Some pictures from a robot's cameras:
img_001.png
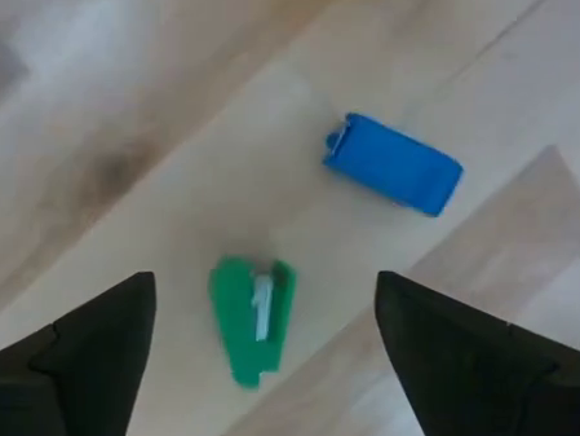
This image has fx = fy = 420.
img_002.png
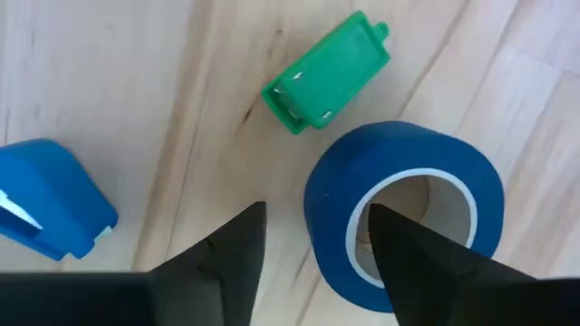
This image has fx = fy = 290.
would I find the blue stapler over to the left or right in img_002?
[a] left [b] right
[a] left
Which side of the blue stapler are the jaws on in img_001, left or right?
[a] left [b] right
[a] left
